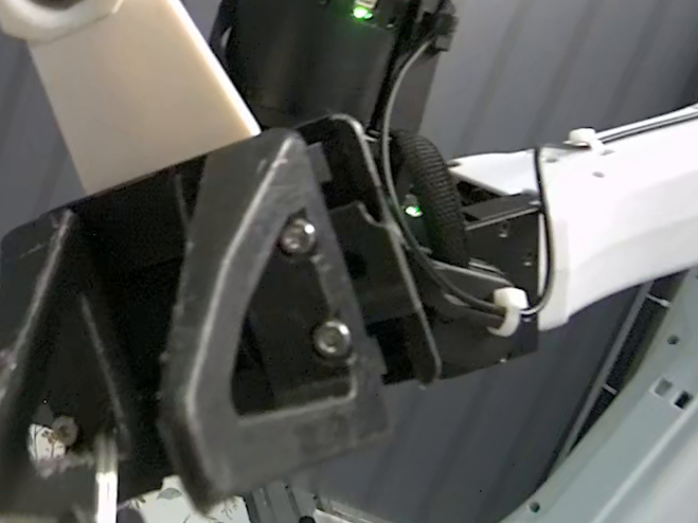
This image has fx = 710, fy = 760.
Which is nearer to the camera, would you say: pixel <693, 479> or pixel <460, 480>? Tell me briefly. Pixel <693, 479> is closest.
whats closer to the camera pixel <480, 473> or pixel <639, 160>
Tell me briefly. That's pixel <639, 160>.
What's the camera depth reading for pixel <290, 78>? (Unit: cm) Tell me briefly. I'd estimate 24.0 centimetres.
